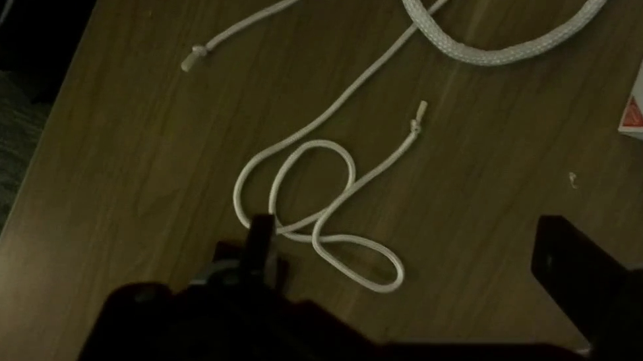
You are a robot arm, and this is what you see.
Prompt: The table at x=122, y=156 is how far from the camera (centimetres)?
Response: 39.9

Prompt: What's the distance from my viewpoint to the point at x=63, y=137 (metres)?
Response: 0.392

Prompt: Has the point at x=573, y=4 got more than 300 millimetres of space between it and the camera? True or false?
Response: True.

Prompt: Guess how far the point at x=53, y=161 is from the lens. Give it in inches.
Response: 15.5

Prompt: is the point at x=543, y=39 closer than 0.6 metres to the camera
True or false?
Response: True.

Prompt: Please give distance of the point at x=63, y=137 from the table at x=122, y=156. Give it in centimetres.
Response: 4.9

